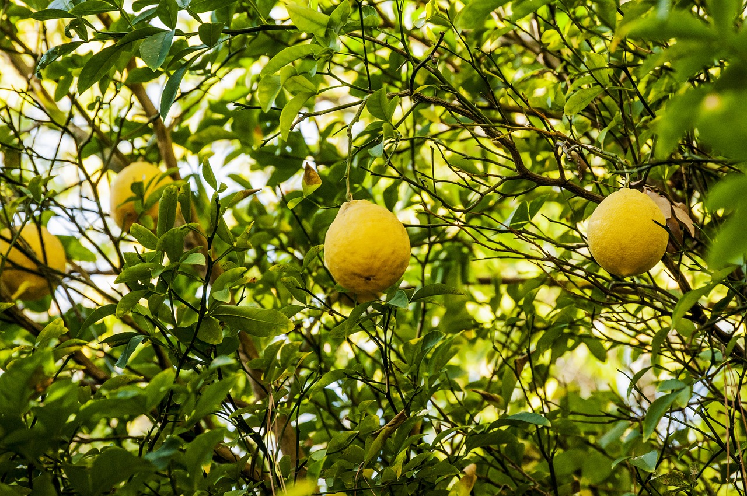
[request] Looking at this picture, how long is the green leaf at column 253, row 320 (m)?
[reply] 0.070
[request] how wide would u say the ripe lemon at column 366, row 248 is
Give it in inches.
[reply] 2.9
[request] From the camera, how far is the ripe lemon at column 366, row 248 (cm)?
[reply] 74.2
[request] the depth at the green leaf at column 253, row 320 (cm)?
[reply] 74.3
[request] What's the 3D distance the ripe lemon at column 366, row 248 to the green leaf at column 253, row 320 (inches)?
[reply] 4.4
